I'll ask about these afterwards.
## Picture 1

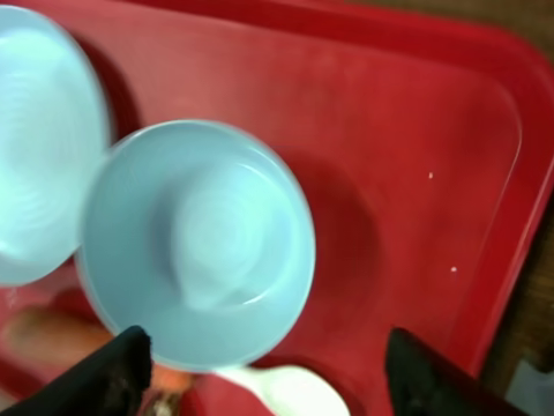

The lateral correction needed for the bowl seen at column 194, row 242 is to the left.
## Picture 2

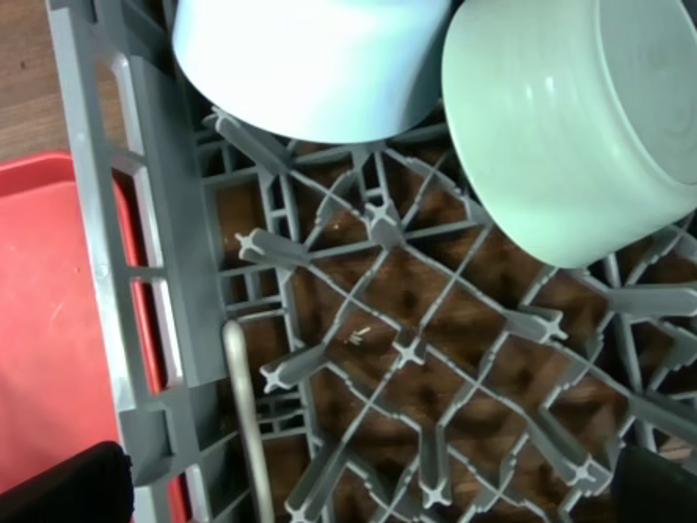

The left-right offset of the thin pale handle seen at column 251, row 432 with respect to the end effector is 6 centimeters left.
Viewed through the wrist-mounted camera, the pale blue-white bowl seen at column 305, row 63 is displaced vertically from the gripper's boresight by 7 centimeters up.
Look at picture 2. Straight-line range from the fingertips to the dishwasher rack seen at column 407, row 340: 18 centimeters.
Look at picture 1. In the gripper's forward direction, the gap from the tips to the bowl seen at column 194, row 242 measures 12 centimeters.
